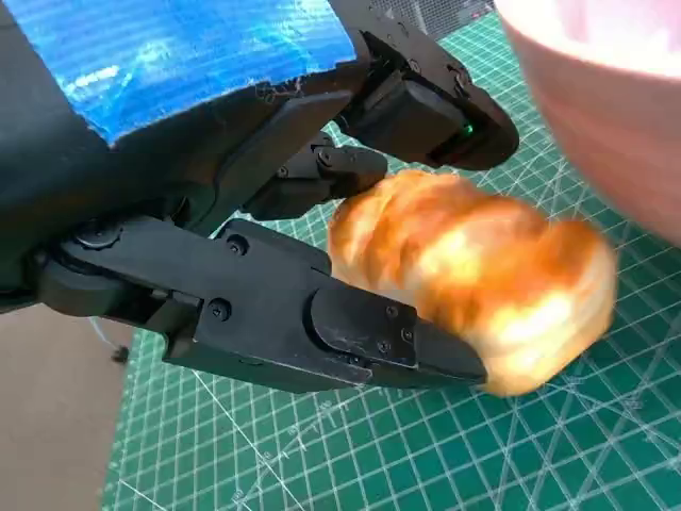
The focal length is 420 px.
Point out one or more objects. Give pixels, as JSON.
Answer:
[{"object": "roll", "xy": [468, 277]}]

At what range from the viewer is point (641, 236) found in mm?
153
